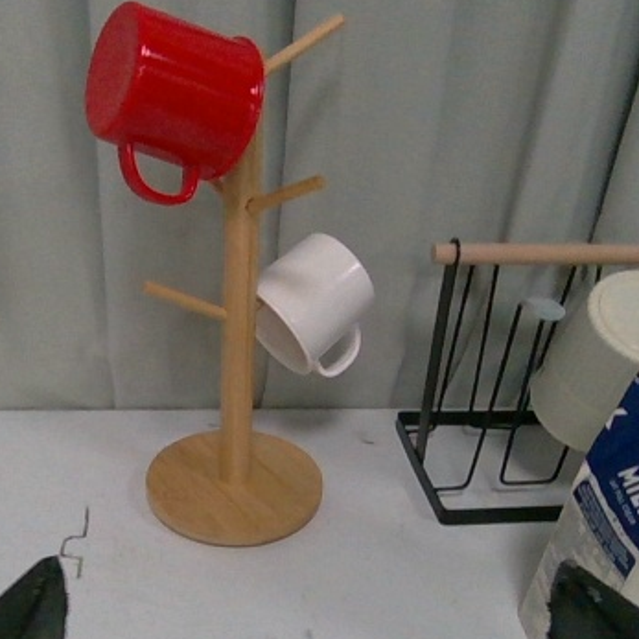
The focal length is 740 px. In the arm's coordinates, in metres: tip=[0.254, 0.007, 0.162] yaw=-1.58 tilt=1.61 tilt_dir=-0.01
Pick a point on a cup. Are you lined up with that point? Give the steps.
Cup: at (175, 87)
Where the gripper would land if lowered straight down: below the image
Gap right in the image ~ -0.034 m
Gap up in the image ~ 0.293 m
Image right, in the arm's axes = (cos(yaw), sin(yaw)) = (cos(-1.58), sin(-1.58)) = (-0.009, -1.000)
Image up, in the arm's axes = (-sin(yaw), cos(yaw)) = (1.000, -0.009)
Move = gap right * image right + gap up * image up = -0.034 * (-0.009, -1.000) + 0.293 * (1.000, -0.009) = (0.293, 0.031) m
Goal = tip + move = (0.254, 0.007) + (0.293, 0.031) = (0.547, 0.038) m
Distance to move = sqrt(0.293**2 + 0.031**2) = 0.295 m
Lined up (within 0.02 m)? 0.295 >= 0.02, so no
